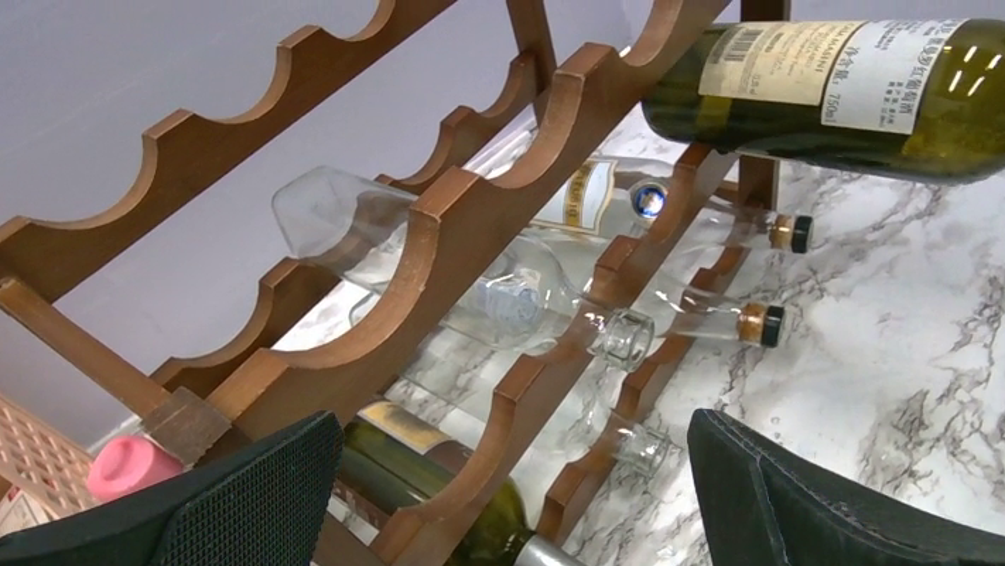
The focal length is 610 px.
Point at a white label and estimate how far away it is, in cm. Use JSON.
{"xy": [879, 74], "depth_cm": 28.8}
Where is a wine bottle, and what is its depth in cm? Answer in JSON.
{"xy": [905, 99], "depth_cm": 28.1}
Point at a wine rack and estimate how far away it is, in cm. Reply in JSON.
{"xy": [222, 396], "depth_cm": 17.3}
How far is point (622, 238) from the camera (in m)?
0.34
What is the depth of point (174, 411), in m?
0.16
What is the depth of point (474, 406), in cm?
48.6
